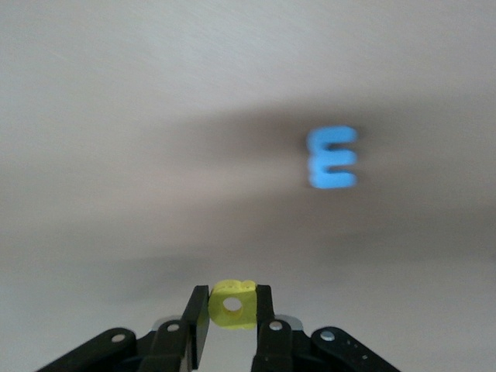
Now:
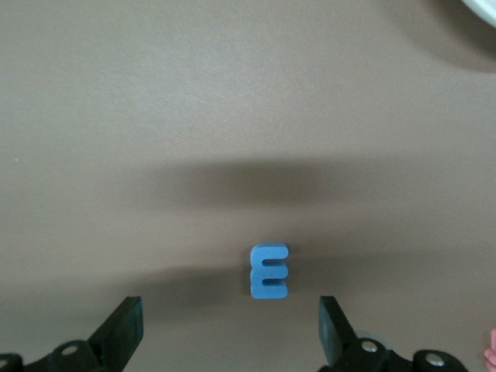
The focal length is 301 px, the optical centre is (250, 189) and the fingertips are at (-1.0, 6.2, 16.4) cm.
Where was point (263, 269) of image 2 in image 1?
[325, 154]
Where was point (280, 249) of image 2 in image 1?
[344, 130]
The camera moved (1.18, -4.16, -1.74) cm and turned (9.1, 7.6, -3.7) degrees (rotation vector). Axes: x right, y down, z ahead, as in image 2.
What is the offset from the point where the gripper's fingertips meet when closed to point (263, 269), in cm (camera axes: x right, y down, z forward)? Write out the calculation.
Same point in image 1: (325, 154)
Lens distortion: small
Corrected for the turn = (325, 154) rotated by (-9.1, -7.6, 3.7) degrees = (284, 206)
Parallax in y = 206 − 269 = -63 px
Pixels from centre = 206 − 189 = 17 px
Depth = (focal length × move down − pixels from centre × move ahead) ÷ parallax = (301 × (-4.16) − 17 × (-1.74)) ÷ (-63) = (-1252.16 − (-29.58)) ÷ (-63) = -1222.58 ÷ (-63) = 19.4 cm
Right of the camera = (x − centre x) × depth ÷ focal length = (263 − 250) × 19.4 ÷ 301 = 0.8 cm
Down from the camera = (y − centre y) × depth ÷ focal length = (269 − 189) × 19.4 ÷ 301 = 5.2 cm
From the fingertips = (right, down, depth) − fingertips = (0.8, 5.2, 19.4) − (-1.0, 6.2, 16.4) = (1.8, -1.0, 3.0) cm
If I closed now, would that point be between the fingertips? no
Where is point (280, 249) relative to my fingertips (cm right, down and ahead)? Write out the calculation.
Same point in image 1: (344, 130)
Lens distortion: small
Corrected for the turn = (344, 130) rotated by (-9.1, -7.6, 3.7) degrees = (302, 184)
Parallax in y = 184 − 249 = -65 px
Pixels from centre = 184 − 189 = -5 px
Depth = (focal length × move down − pixels from centre × move ahead) ÷ parallax = (301 × (-4.16) − (-5) × (-1.74)) ÷ (-65) = (-1252.16 − 8.7) ÷ (-65) = -1260.86 ÷ (-65) = 19.4 cm
Right of the camera = (x − centre x) × depth ÷ focal length = (280 − 250) × 19.4 ÷ 301 = 1.9 cm
Down from the camera = (y − centre y) × depth ÷ focal length = (249 − 189) × 19.4 ÷ 301 = 3.9 cm
From the fingertips = (right, down, depth) − fingertips = (1.9, 3.9, 19.4) − (-1.0, 6.2, 16.4) = (2.9, -2.3, 3.0) cm
If I closed now, would that point be between the fingertips? no
